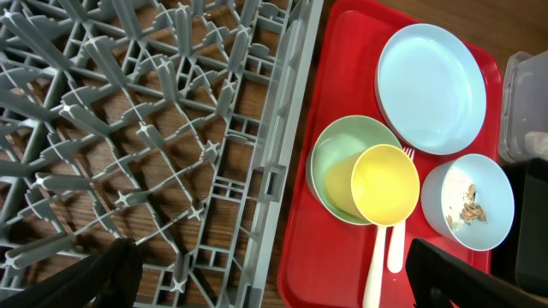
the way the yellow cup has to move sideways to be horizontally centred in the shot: left.
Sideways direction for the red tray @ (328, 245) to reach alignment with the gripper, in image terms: left.
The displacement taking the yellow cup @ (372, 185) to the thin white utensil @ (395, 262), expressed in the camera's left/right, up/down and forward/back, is 0.038 m right, 0.099 m down and 0.024 m forward.
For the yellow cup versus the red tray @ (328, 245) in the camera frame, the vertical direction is up.
